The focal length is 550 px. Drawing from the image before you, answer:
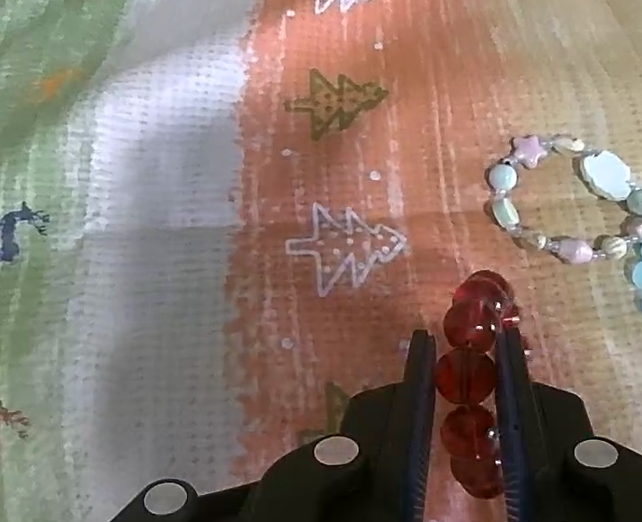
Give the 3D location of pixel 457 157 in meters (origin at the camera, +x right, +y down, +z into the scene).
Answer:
(0.053, -0.040, 0.209)

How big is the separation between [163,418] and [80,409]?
33 mm

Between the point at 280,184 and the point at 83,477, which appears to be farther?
the point at 280,184

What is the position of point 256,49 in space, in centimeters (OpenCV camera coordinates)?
(-3.2, -9.3, 23.7)

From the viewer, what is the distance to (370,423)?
0.296ft

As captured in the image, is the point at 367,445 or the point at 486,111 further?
the point at 486,111

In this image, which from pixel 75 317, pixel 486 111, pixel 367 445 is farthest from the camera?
pixel 486 111

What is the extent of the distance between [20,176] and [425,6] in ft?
0.673

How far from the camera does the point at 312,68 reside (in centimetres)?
23.3

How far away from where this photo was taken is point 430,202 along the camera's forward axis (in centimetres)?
20.3

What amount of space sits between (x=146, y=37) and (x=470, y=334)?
21.7 cm

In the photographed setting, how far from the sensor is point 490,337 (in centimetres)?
11.7

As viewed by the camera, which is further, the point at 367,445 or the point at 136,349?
the point at 136,349

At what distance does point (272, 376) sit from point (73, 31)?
208 mm

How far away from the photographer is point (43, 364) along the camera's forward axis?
185mm

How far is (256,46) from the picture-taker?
0.780 feet

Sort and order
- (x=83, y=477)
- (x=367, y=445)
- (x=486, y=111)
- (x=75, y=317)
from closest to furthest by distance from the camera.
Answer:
(x=367, y=445) → (x=83, y=477) → (x=75, y=317) → (x=486, y=111)

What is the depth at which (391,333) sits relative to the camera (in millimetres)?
185

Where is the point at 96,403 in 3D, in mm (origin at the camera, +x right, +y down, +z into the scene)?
(-81, 50, 179)

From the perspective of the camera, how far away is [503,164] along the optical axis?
20.5 cm

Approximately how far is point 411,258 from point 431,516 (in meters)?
0.089

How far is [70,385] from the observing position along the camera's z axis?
0.182 metres
